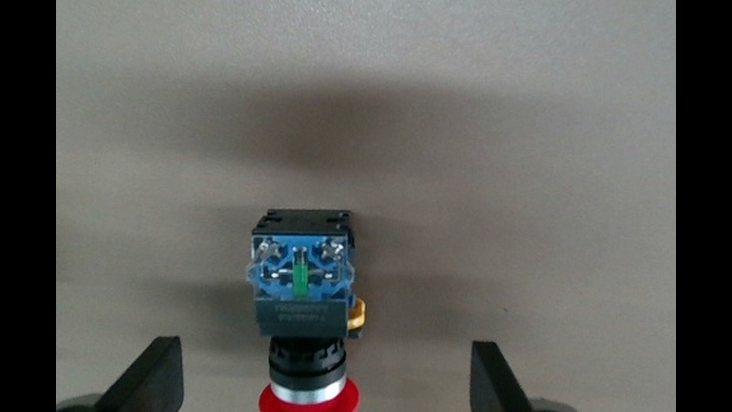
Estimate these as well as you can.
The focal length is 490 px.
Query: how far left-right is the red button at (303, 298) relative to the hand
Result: 0.4 inches left
